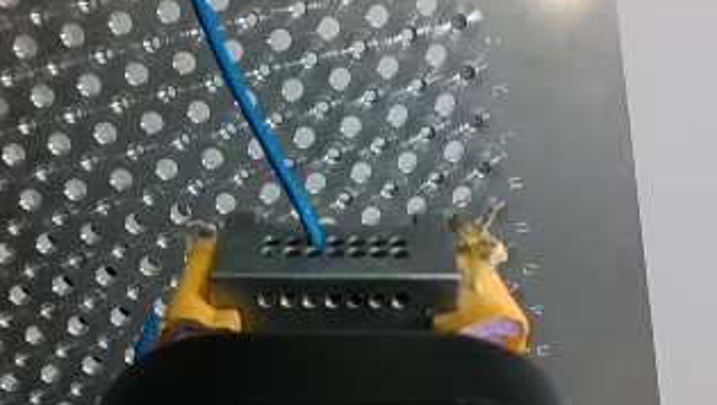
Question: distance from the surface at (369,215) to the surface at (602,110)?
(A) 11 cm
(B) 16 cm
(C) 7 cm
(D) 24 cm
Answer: (A) 11 cm

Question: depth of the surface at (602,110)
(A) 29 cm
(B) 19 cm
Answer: (A) 29 cm

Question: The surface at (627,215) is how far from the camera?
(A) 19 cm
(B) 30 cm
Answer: (B) 30 cm

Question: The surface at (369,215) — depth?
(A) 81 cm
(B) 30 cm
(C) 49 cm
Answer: (B) 30 cm

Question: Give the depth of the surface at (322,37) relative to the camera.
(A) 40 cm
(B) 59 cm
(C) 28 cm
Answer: (C) 28 cm

